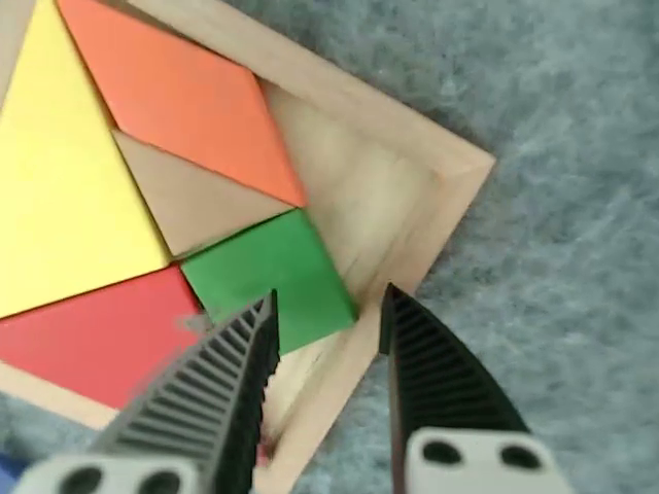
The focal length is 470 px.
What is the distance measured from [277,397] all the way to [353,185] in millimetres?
66

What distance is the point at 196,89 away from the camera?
0.10m

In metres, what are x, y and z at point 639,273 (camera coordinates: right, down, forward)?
(0.080, 0.008, 0.117)

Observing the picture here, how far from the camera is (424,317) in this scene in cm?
10.9

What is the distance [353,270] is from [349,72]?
0.160ft

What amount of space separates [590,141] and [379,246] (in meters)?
0.05

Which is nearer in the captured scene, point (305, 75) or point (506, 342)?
point (305, 75)

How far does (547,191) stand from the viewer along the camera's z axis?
0.355ft

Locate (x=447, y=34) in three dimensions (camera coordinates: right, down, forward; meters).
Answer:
(0.026, -0.042, 0.095)

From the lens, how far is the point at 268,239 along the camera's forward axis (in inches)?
4.49

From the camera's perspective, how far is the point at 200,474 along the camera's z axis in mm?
71

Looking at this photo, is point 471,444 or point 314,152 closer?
point 471,444

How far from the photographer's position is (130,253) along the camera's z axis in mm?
116

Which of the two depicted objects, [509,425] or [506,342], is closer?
[509,425]

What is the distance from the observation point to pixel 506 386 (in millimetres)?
133

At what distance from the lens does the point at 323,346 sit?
0.13 meters

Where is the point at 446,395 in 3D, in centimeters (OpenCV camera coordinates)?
(2.4, 2.9, 8.7)

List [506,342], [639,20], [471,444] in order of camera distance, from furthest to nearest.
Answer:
[506,342], [639,20], [471,444]

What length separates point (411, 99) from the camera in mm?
107

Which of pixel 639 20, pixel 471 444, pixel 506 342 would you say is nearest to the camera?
pixel 471 444

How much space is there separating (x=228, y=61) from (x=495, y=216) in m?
0.07

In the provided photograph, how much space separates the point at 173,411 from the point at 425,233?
68 mm

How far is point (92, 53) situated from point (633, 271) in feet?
0.45
